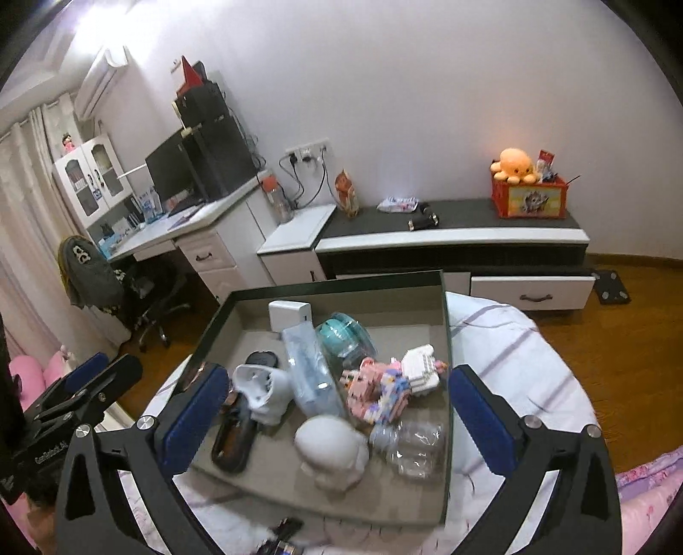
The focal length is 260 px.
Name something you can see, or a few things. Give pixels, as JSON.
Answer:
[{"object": "tray", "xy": [446, 341]}]

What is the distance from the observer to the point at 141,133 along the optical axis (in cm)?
127.5

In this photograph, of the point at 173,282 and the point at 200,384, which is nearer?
the point at 200,384

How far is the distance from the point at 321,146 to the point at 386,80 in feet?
1.503

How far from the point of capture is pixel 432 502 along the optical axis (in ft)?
0.472

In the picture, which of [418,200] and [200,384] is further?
[418,200]

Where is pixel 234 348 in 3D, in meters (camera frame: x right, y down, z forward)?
(-0.141, 0.077, 0.341)

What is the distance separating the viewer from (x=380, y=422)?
193 millimetres

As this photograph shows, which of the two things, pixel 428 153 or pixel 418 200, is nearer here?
pixel 428 153

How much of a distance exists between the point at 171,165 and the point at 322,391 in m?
1.656

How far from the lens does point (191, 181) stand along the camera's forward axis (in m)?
1.278

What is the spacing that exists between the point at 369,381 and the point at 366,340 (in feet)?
0.146

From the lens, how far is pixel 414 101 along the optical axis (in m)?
0.872

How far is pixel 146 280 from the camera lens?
4.947 feet

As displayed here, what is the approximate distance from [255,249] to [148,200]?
4.434 ft

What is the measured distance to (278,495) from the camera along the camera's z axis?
0.180 meters

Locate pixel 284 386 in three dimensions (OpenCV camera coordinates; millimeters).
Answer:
(-47, 85, 227)

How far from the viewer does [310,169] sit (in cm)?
123.1
